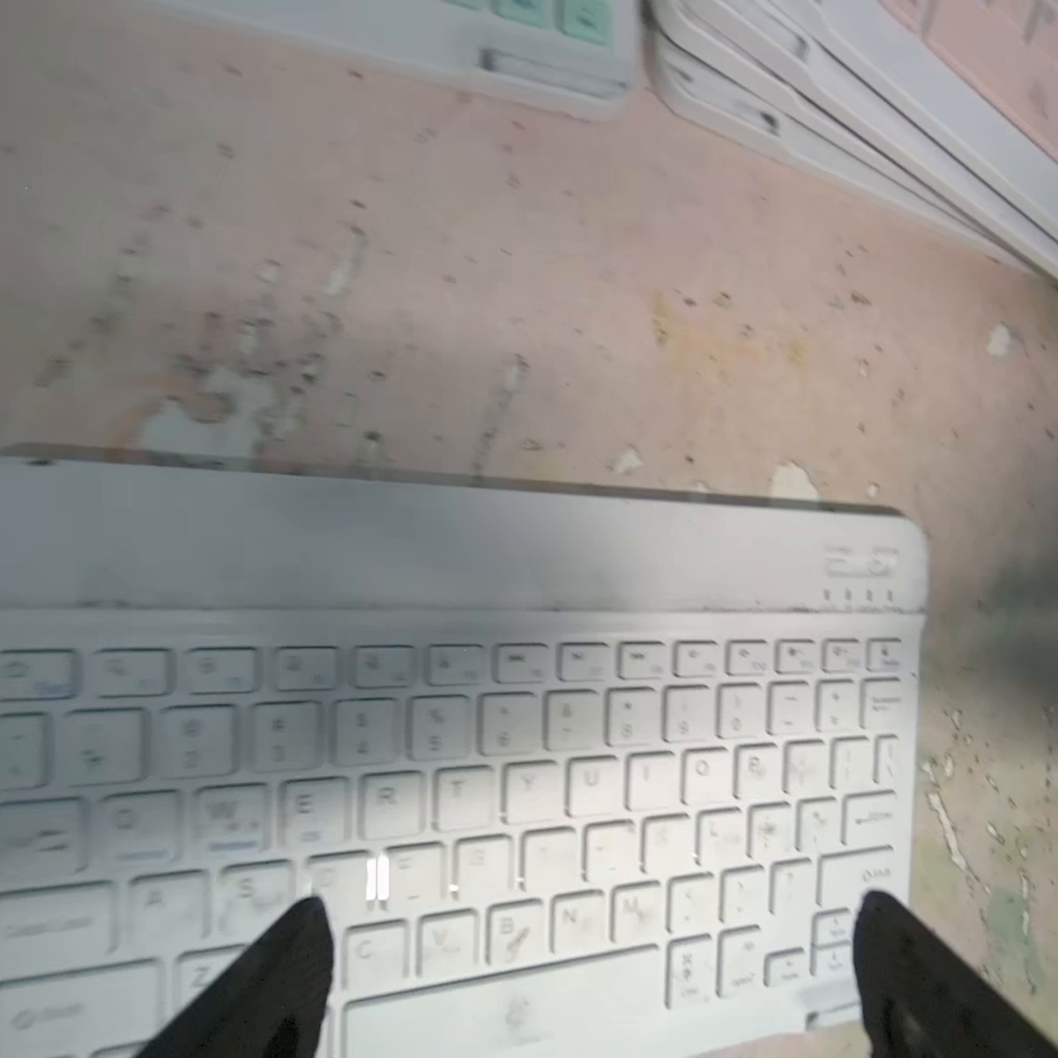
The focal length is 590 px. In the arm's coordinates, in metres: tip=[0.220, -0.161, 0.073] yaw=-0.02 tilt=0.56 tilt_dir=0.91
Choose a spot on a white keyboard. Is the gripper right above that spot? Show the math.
White keyboard: pixel (590, 813)
Where the gripper would land: (515, 750)
Error right in the picture ≈ 0.020 m
Error up in the picture ≈ -0.019 m
Picture right, in the arm's axes = (cos(yaw), sin(yaw)) = (cos(-0.02), sin(-0.02)) = (1.000, -0.020)
Picture up, in the arm's axes = (-sin(yaw), cos(yaw)) = (0.020, 1.000)
Move = error right · picture right + error up · picture up = 0.020 · (1.000, -0.020) + (-0.019) · (0.020, 1.000) = (0.020, -0.019) m
Goal = tip + move = (0.220, -0.161) + (0.020, -0.019) = (0.240, -0.180) m
Length of the move = √(0.020² + (-0.019)²) = 0.028 m
Lined up (within 0.02 m)? 0.028 ≥ 0.02, so no
